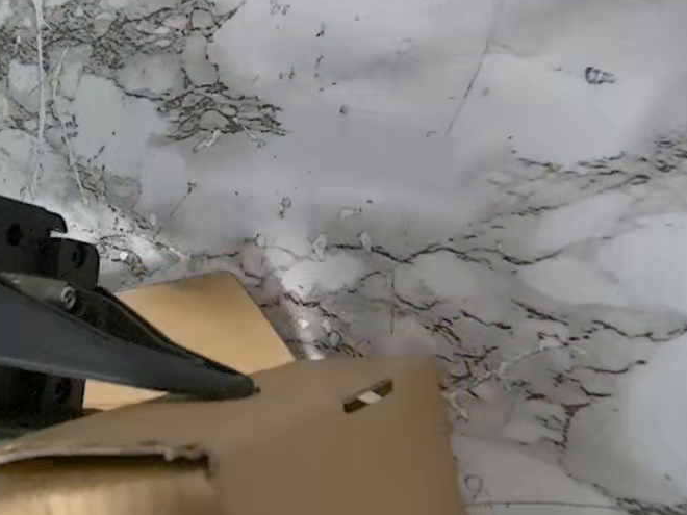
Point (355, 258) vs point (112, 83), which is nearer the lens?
point (355, 258)
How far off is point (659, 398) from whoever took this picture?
8.8 inches
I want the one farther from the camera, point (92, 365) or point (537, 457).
point (537, 457)
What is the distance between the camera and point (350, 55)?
10.6 inches
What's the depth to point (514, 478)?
9.5 inches
